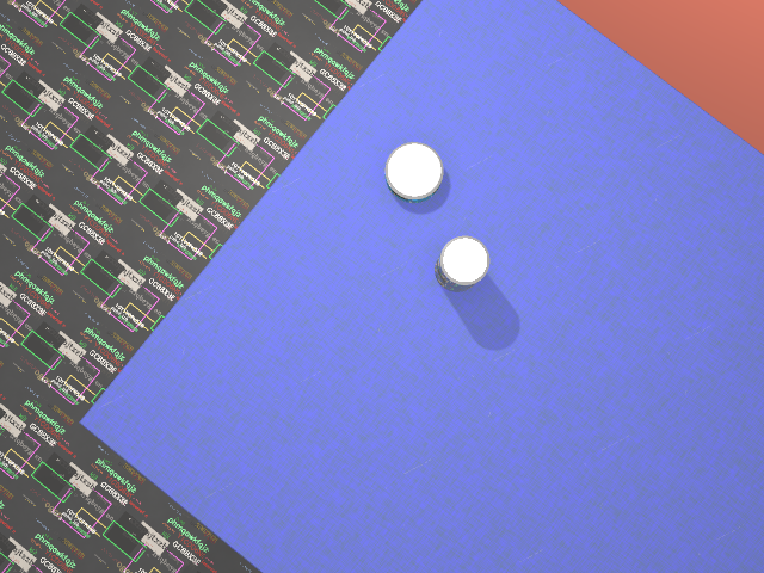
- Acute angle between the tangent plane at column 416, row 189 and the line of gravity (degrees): 89
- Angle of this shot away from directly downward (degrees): 5
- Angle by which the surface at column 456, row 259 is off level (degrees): 0
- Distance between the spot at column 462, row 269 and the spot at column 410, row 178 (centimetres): 17.9
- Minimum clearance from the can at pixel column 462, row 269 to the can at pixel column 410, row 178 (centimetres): 8.0
